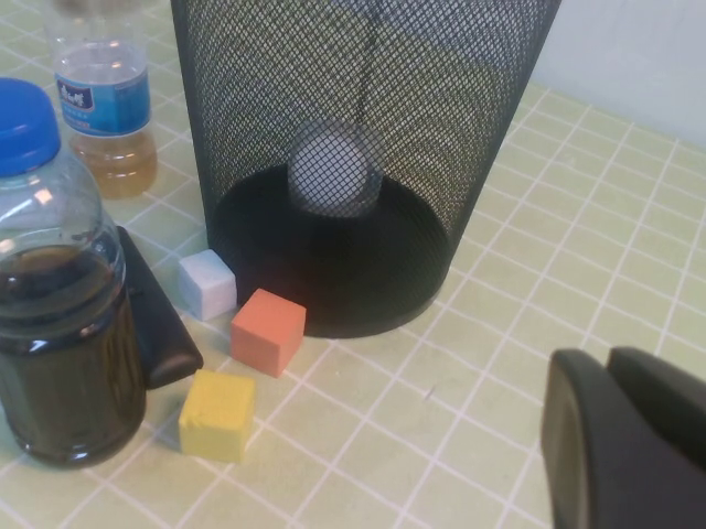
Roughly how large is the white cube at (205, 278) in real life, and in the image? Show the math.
Real size ~ 4.5 cm
Edge pixels: (196, 254), (219, 315)
Apparent size = sqrt((219 - 196)**2 + (315 - 254)**2) = 65 px
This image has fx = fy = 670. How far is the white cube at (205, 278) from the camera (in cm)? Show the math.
Depth = focal length * real size / apparent size = 670 * 4.5 / 65 = 46.4 cm
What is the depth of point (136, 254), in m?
0.491
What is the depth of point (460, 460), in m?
0.415
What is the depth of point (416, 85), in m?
0.346
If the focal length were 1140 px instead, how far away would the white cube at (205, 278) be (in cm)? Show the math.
Depth = focal length * real size / apparent size = 1140 * 4.5 / 65 = 78.9 cm
